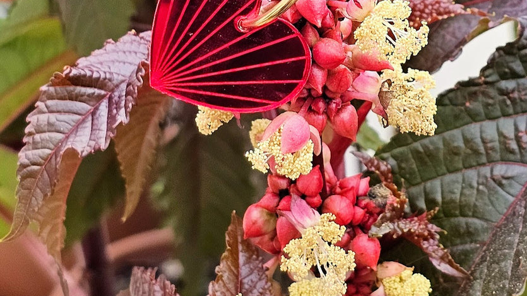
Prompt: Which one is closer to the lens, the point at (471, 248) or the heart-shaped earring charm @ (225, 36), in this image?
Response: the heart-shaped earring charm @ (225, 36)

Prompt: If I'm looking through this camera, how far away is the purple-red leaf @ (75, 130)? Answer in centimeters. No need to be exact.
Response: about 23 cm

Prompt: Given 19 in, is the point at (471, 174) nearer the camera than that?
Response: yes

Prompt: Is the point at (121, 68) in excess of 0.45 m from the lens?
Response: no

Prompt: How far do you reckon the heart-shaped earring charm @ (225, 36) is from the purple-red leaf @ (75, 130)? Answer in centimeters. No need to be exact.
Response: about 5 cm

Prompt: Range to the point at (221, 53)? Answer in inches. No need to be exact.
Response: about 8 in

